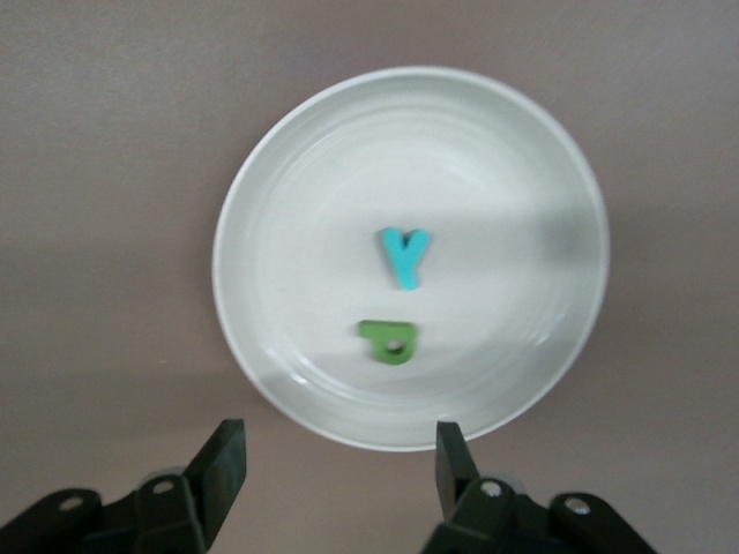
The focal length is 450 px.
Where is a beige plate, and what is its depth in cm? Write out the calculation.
Pixel: (290, 173)
Edge pixels: (216, 307), (604, 210)
Size in the image = √((604 - 216)² + (307 - 210)²) = 400 px
Actual size ≈ 19.8 cm
Distance from the camera = focal length · actual size / size in the image = 450 · 19.8 / 400 = 22.3 cm
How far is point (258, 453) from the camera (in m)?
0.273
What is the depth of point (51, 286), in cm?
23.8
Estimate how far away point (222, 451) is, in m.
0.133
